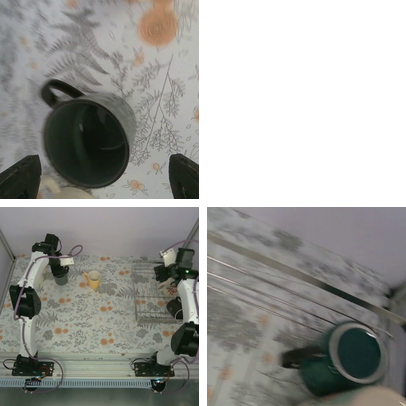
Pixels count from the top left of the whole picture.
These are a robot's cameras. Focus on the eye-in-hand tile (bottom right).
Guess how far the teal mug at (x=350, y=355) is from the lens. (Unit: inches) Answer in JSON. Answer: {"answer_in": 11.5}
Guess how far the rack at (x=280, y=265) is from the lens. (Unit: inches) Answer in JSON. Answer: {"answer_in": 17.3}
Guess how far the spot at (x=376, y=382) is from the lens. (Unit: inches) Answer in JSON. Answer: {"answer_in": 11.5}
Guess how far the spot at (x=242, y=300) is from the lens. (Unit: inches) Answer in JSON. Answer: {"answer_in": 15.5}
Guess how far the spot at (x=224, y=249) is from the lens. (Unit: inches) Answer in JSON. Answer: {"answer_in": 16.5}
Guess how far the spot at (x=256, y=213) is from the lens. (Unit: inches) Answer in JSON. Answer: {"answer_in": 18.0}
